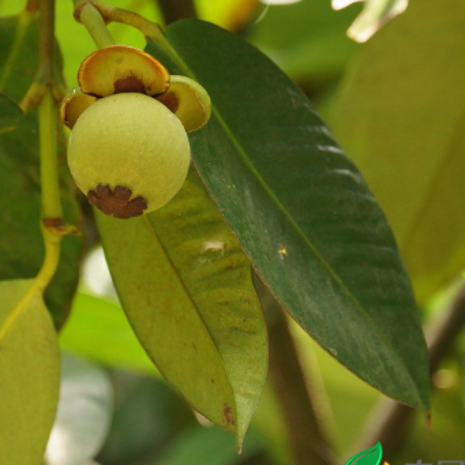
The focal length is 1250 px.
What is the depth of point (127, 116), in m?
0.455
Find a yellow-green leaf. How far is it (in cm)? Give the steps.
Position in the image: (192, 303)
Edges: (154, 213), (242, 439)
Apparent size = sqrt((242 - 154)^2 + (439 - 213)^2) = 243 px
Real size ≈ 10.3 cm
Depth = focal length * real size / apparent size = 1250 * 10.3 / 243 = 53.0 cm
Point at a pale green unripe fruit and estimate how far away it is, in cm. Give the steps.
Position in the image: (128, 154)
Edges: (108, 97), (149, 212)
Apparent size = sqrt((149 - 108)^2 + (212 - 97)^2) = 122 px
Real size ≈ 4.5 cm
Depth = focal length * real size / apparent size = 1250 * 4.5 / 122 = 46.1 cm
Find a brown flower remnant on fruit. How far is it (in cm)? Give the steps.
Position in the image: (116, 202)
Edges: (87, 194), (146, 209)
Apparent size = sqrt((146 - 87)^2 + (209 - 194)^2) = 61 px
Real size ≈ 2.2 cm
Depth = focal length * real size / apparent size = 1250 * 2.2 / 61 = 45.1 cm
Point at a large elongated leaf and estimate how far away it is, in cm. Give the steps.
Position in the image: (304, 214)
Edges: (190, 23), (424, 408)
Apparent size = sqrt((424 - 190)^2 + (408 - 23)^2) = 451 px
Real size ≈ 19.4 cm
Depth = focal length * real size / apparent size = 1250 * 19.4 / 451 = 53.8 cm
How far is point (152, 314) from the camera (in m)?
0.537
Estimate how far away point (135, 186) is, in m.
0.459
